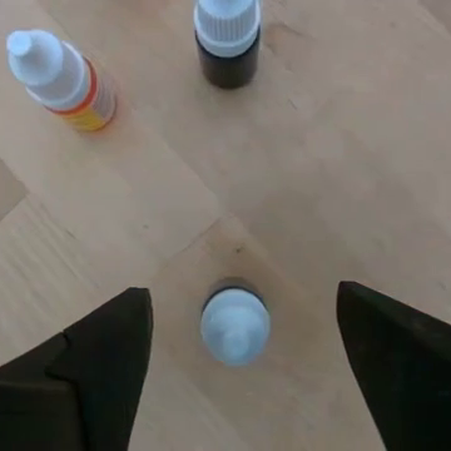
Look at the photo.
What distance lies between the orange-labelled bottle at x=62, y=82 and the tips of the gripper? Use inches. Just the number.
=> 2.9
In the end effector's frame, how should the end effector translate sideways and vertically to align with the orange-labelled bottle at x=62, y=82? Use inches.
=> left by 1.9, up by 2.1
